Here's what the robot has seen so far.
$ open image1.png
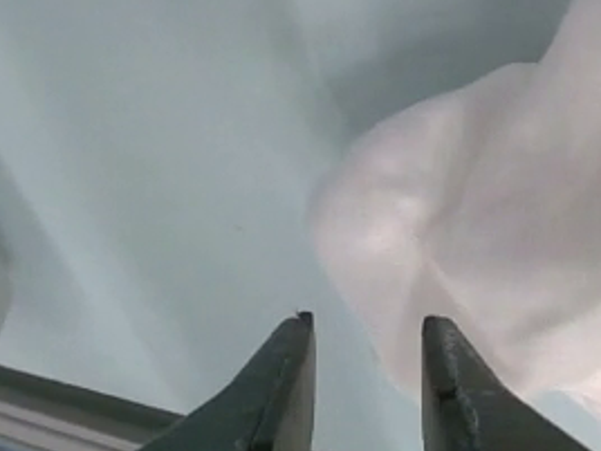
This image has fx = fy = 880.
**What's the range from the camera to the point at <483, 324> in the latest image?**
16.6 cm.

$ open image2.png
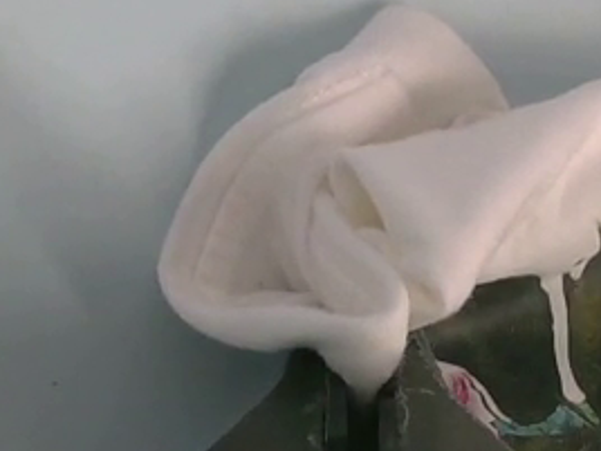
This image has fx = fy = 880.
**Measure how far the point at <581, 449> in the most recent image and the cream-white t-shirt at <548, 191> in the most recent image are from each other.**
4.9 cm.

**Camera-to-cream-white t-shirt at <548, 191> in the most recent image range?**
14.5 cm.

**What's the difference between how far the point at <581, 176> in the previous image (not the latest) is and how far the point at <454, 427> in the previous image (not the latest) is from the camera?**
5.6 cm.

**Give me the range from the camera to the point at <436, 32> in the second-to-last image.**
16.8 cm.

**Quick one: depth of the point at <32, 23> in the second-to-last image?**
22.2 cm.

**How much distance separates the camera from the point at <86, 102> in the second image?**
11.7 cm.

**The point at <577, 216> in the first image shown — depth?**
15.5 cm.

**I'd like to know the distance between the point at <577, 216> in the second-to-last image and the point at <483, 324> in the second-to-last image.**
2.8 cm.

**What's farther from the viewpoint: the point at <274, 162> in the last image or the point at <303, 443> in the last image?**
The point at <274, 162> in the last image.

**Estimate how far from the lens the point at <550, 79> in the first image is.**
14.8 cm.

